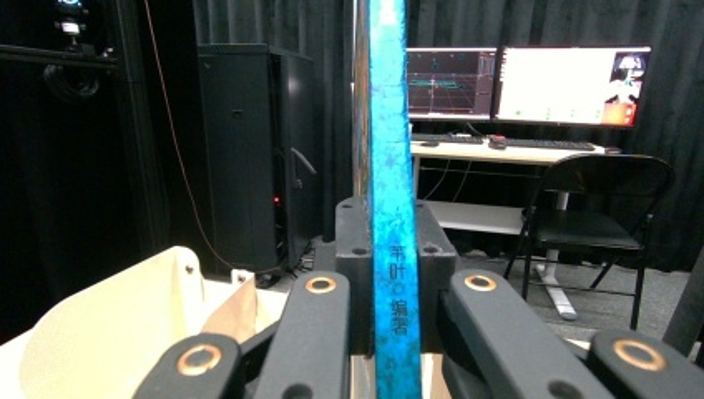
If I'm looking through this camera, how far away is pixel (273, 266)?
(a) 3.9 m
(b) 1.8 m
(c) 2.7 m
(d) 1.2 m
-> (b)
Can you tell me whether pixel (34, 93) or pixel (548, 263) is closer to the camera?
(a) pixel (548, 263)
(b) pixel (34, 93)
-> (b)
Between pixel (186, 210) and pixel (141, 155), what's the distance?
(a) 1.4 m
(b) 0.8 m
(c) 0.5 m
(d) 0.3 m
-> (d)
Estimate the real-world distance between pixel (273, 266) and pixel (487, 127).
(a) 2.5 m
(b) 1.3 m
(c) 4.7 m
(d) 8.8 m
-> (b)
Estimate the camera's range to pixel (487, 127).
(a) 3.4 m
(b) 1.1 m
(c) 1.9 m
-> (c)
